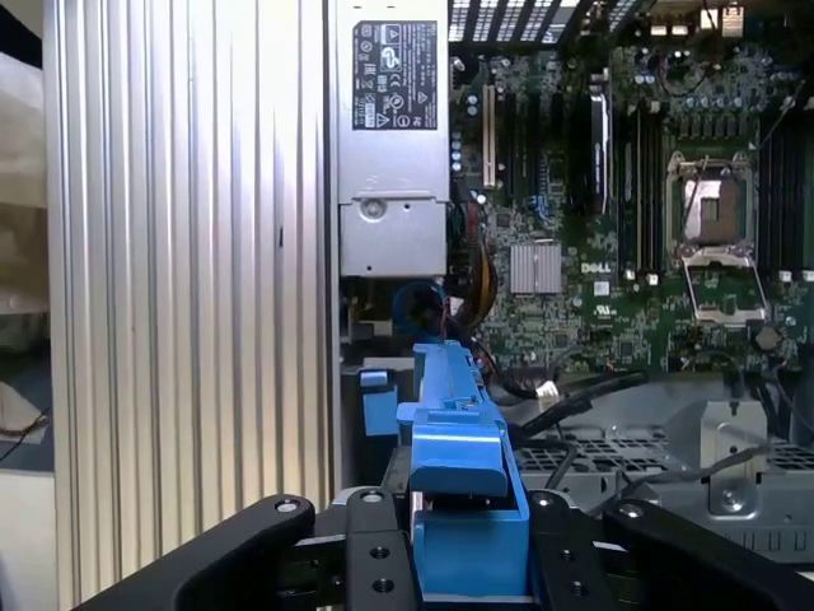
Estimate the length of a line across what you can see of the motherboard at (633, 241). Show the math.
Actual span ≈ 27.4 cm
Endpoints: (628, 47), (637, 367)
Span in the image = √((637 - 628)² + (367 - 47)²) = 320 px
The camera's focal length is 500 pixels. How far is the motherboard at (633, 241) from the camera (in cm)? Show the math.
Depth = focal length × actual span / span in the image = 500 × 27.4 / 320 = 42.8 cm
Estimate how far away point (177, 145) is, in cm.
46.1
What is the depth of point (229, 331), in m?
0.466
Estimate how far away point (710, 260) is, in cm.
42.8
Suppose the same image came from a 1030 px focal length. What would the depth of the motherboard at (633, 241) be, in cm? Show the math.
Depth = focal length × actual span / span in the image = 1030 × 27.4 / 320 = 88.2 cm
